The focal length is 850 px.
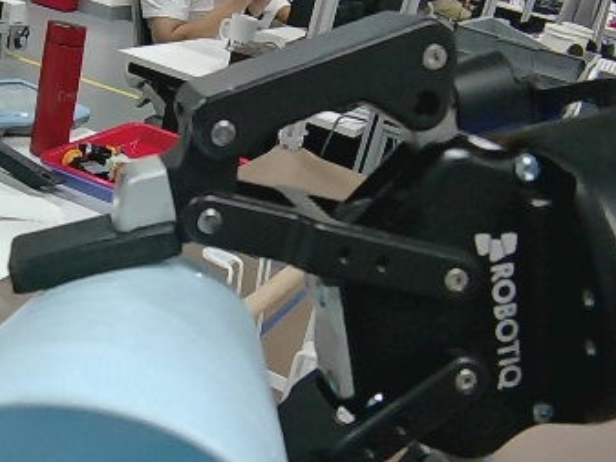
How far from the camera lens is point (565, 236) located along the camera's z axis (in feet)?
0.652

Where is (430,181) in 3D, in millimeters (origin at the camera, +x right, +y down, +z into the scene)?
(27, -11, 196)

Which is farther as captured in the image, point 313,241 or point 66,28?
point 66,28

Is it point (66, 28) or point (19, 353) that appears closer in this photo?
point (19, 353)

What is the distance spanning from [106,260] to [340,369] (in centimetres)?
6.4

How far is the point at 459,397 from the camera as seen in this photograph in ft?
0.674

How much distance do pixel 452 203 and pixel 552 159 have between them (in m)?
0.025

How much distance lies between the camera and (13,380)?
12.8 cm

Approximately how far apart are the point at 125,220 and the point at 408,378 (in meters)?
0.079

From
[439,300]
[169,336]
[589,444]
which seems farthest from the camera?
[589,444]

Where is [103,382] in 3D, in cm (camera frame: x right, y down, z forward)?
(-3.1, 2.3, 12.8)

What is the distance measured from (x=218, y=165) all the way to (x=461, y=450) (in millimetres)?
96

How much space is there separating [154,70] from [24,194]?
1060 mm

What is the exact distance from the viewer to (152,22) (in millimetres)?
2606

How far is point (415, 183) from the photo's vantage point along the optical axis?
19.8 centimetres

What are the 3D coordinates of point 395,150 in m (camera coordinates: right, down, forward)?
(0.021, -0.020, 0.210)

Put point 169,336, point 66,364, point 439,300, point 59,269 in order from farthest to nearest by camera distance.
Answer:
point 439,300 → point 59,269 → point 169,336 → point 66,364

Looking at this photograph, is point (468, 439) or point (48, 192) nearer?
point (468, 439)

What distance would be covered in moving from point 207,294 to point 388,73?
0.204ft

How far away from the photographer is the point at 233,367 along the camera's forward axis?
0.518ft

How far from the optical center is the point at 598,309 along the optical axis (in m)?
0.194

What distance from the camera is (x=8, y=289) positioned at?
801mm

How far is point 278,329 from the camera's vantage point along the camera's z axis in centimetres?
87.4
